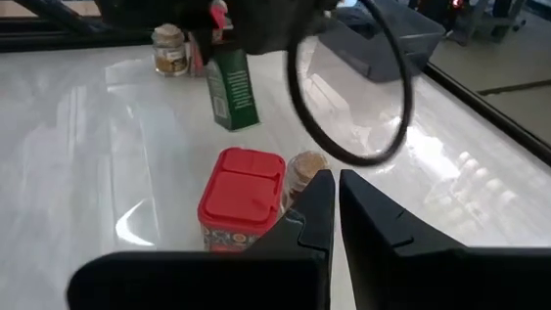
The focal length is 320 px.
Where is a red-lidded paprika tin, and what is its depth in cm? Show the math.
Location: (240, 201)
Edges: (202, 196), (279, 207)
Size in the image = √((279 − 202)² + (207 − 196)²) = 78 px
Actual size ≈ 4.9 cm
Depth = focal length × actual size / size in the image = 320 × 4.9 / 78 = 20.1 cm
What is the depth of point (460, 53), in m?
3.110
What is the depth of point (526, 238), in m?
0.325
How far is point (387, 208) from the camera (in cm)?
7.7
